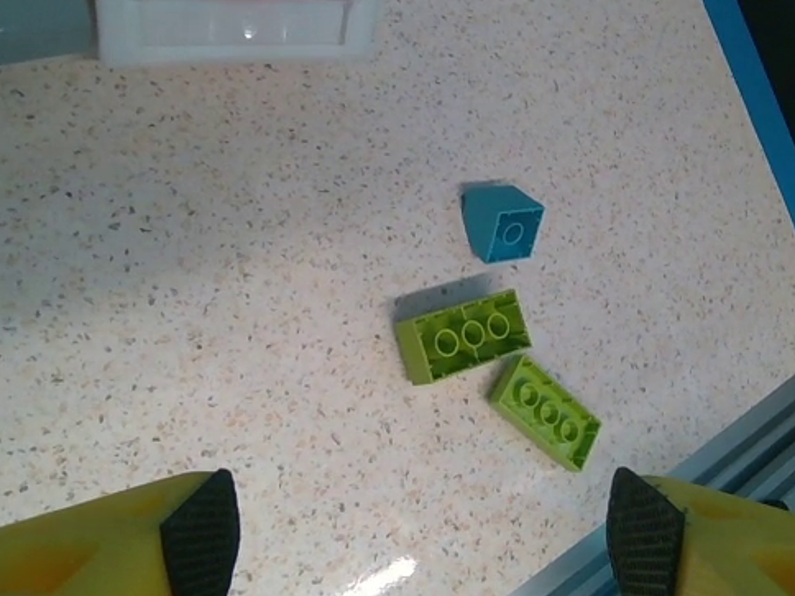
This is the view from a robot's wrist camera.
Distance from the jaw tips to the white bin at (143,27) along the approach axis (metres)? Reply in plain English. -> Depth-wise, along the approach, the white bin at (143,27) lies in front of the fingers by 0.196 metres.
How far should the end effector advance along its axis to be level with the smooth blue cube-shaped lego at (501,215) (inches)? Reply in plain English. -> The axial distance from the jaws to the smooth blue cube-shaped lego at (501,215) is 9.9 inches.
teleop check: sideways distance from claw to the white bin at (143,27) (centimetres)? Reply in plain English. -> I need to move sideways to line up with the white bin at (143,27), and the move is 11.1 centimetres to the left.
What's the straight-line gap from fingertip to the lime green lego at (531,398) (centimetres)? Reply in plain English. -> Distance from the claw tips to the lime green lego at (531,398) is estimated at 25.5 centimetres.
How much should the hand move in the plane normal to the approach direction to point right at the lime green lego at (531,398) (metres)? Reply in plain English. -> Aligning the claw with the lime green lego at (531,398) in the gripper frame takes 0.056 metres to the right and 0.140 metres down.
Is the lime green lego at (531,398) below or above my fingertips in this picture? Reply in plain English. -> The lime green lego at (531,398) appears above the fingertips in the picture.
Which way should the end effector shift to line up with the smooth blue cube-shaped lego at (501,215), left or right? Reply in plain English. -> In the photo, the smooth blue cube-shaped lego at (501,215) is found to the right of the gripper.
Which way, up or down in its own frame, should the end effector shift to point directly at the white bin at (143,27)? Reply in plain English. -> In the tool frame, the vertical direction toward the white bin at (143,27) is up.
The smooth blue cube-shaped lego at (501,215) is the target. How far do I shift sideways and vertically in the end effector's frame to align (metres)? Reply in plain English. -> The sideways and vertical offset from the gripper's axis to the smooth blue cube-shaped lego at (501,215) is 0.040 metres to the right and 0.055 metres down.
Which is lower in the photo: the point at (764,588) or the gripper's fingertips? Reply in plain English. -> In the photo, the point at (764,588) appears lower than the gripper's fingertips.
